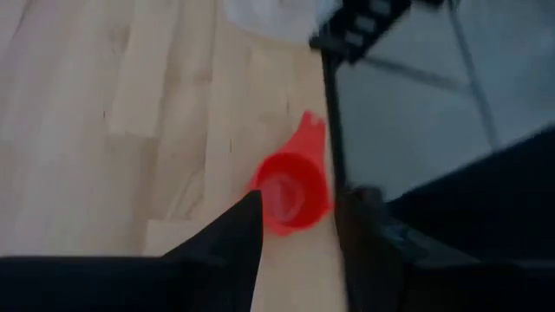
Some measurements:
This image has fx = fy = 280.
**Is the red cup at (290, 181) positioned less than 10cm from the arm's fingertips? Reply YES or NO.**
NO.

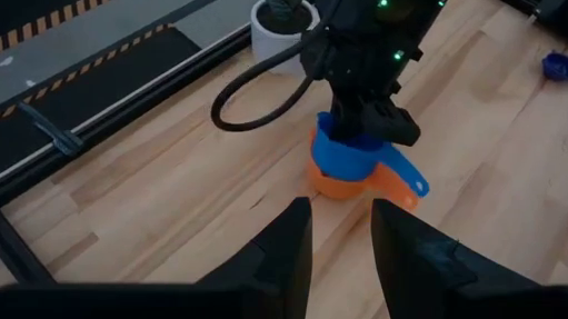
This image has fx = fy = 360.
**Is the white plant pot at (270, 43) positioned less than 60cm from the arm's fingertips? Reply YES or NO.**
YES.

